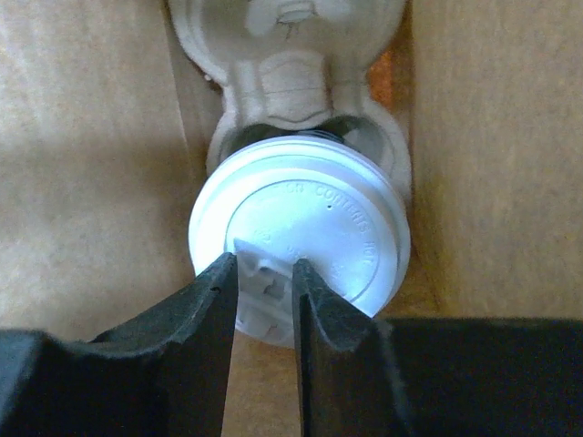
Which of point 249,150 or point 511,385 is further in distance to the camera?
point 249,150

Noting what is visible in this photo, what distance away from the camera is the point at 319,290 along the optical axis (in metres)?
0.105

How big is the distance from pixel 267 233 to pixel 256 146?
0.034 m

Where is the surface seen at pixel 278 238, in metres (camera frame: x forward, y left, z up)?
(0.151, 0.005, -0.008)

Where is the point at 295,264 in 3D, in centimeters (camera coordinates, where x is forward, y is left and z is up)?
(14.3, -0.1, -1.7)

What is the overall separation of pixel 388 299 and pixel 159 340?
0.349ft

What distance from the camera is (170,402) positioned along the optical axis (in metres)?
0.069

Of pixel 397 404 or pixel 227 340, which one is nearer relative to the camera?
pixel 397 404

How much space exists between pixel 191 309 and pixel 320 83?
0.448 ft

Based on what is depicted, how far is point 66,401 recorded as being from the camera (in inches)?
1.63

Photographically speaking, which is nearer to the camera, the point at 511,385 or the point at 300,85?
the point at 511,385

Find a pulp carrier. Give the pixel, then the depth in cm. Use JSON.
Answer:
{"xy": [299, 82], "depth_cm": 19.0}

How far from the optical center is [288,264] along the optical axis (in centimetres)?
15.4

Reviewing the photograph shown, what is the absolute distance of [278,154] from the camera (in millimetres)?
143

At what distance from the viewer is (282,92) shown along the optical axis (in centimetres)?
19.3

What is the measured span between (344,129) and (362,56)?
36mm

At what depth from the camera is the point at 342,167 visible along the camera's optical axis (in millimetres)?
143

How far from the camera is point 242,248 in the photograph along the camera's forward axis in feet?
0.505
